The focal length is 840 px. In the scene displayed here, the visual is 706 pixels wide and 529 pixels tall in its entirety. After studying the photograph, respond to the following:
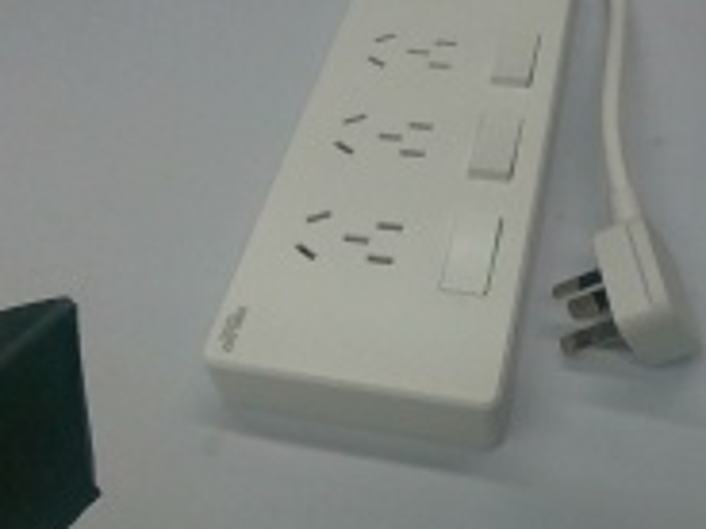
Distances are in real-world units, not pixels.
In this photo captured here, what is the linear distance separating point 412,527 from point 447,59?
0.165m

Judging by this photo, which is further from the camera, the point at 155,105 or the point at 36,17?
the point at 36,17

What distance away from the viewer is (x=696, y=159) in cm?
28.8

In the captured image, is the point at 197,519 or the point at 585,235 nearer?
the point at 197,519

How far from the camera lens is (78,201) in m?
0.319

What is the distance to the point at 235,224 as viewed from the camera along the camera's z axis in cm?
30.0

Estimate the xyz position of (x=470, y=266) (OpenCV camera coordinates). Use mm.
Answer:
(35, 1, 243)

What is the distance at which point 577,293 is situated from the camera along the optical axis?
0.792 ft

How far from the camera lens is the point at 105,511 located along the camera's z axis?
24.0 cm

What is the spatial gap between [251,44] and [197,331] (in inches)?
5.77

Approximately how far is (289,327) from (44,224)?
12.5 centimetres

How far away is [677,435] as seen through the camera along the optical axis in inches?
8.98

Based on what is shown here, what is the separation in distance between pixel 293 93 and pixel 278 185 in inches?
3.05

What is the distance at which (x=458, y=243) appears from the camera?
24.8 cm

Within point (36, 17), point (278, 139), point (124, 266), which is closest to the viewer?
point (124, 266)

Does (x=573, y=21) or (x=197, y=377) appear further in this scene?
(x=573, y=21)

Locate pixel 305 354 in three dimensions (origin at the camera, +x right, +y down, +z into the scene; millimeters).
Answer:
(-13, 25, 234)

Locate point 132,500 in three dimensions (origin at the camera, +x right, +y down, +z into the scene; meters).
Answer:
(-0.062, 0.067, 0.242)

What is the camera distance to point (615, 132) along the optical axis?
269 mm

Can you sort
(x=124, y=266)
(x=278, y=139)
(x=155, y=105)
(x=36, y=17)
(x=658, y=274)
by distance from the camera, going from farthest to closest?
(x=36, y=17) → (x=155, y=105) → (x=278, y=139) → (x=124, y=266) → (x=658, y=274)

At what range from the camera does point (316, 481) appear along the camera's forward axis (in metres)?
0.236

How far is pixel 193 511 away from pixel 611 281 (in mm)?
133

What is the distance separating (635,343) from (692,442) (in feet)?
0.109
